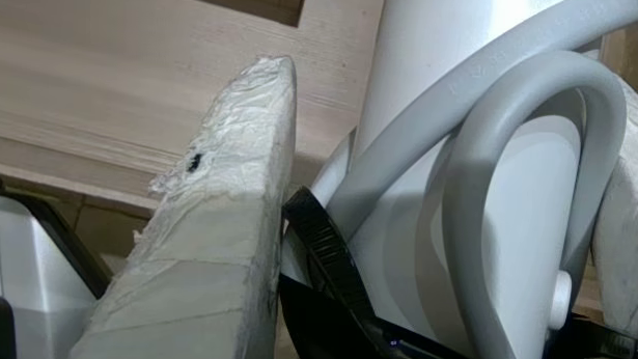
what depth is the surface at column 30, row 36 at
It's 56.0 cm away.

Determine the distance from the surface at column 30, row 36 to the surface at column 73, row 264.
The distance is about 19.9 cm.

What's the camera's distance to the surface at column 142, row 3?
Looks like 56.7 cm.

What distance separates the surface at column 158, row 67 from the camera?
56.8 cm or so.

